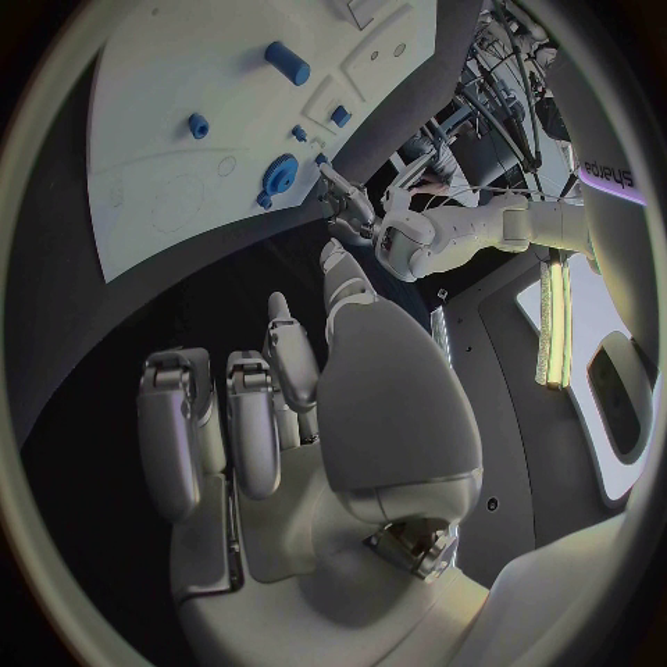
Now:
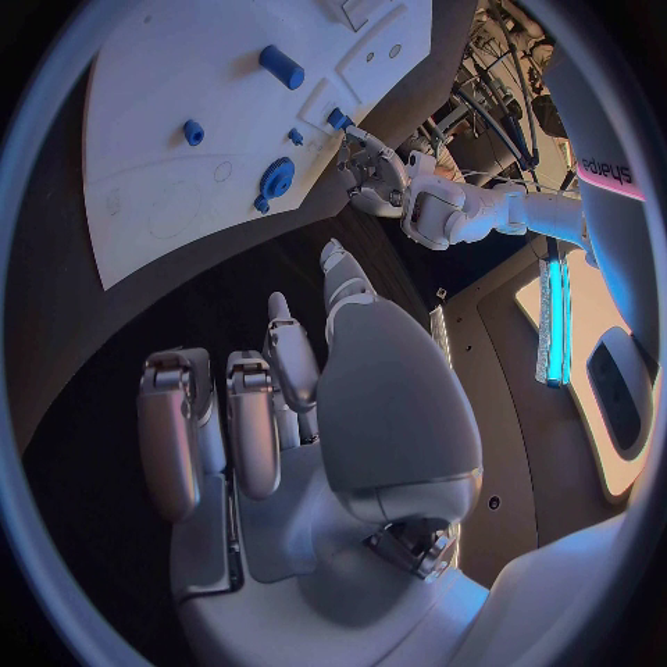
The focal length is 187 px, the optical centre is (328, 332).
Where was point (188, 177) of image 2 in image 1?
[192, 170]
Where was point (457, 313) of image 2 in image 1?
[458, 314]
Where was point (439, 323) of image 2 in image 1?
[440, 323]
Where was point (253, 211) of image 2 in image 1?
[256, 207]
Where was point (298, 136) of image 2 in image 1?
[301, 133]
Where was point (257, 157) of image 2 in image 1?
[261, 153]
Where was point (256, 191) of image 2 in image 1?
[259, 186]
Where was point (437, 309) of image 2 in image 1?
[437, 309]
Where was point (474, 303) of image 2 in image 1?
[475, 304]
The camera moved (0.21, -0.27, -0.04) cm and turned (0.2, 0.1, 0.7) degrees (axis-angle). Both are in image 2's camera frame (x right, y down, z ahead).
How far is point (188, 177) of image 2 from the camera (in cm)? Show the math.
Match in image 1: (192, 170)
Lens distortion: too large to triangulate
Depth by eye ≈ 12.4 cm
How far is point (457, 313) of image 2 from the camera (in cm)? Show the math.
Match in image 1: (458, 314)
Lens distortion: too large to triangulate
Depth by eye ≈ 214.0 cm
